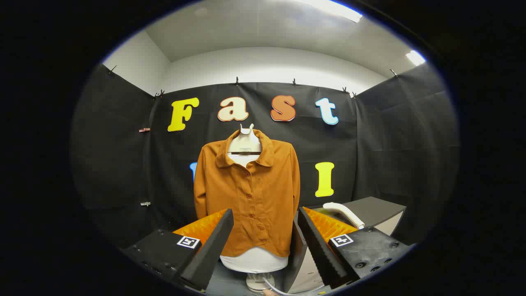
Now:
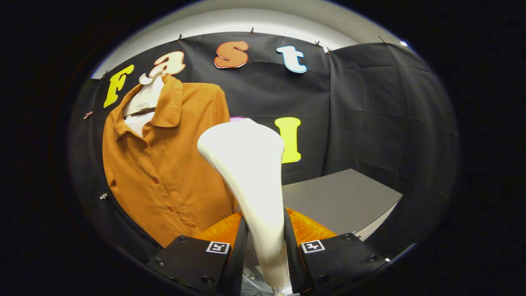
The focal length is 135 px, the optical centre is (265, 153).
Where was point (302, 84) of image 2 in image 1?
[335, 133]
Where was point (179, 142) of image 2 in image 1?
[270, 175]
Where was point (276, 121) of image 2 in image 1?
[316, 165]
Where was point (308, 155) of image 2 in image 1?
[339, 190]
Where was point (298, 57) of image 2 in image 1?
[331, 109]
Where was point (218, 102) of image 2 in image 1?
[292, 155]
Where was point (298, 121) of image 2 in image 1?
[332, 165]
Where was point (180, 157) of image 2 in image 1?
[270, 184]
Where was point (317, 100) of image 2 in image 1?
[346, 146]
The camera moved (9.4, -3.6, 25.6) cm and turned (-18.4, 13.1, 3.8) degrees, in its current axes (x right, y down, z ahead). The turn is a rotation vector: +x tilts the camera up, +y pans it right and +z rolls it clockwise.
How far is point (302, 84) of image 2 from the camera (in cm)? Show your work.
Same point in image 1: (335, 133)
Lens distortion: too large to triangulate
Depth by eye ≈ 78.1 cm
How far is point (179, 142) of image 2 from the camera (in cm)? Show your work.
Same point in image 1: (270, 175)
Lens distortion: too large to triangulate
Depth by eye ≈ 25.3 cm
